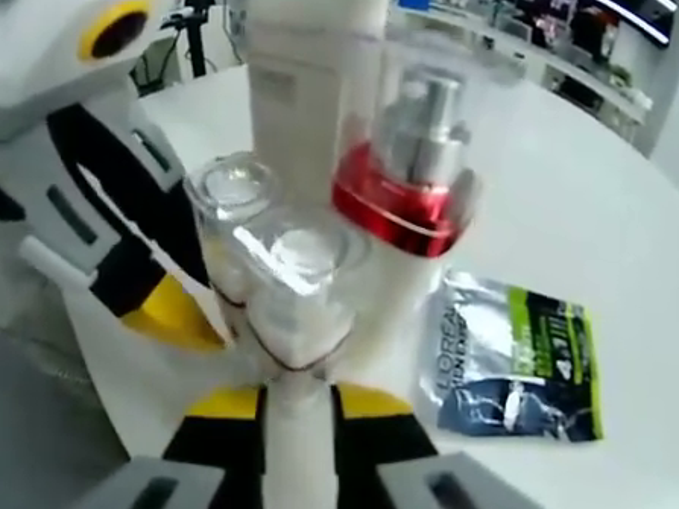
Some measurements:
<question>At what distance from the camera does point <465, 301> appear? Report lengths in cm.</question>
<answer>about 20.9 cm</answer>
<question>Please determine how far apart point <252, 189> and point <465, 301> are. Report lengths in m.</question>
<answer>about 0.174 m</answer>
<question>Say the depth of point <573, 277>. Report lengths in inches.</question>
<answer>about 9.4 in</answer>
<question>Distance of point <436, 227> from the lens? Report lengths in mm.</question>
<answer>about 75 mm</answer>
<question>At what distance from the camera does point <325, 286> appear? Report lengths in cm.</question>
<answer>about 7.6 cm</answer>
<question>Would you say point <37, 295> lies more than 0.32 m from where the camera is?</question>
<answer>no</answer>
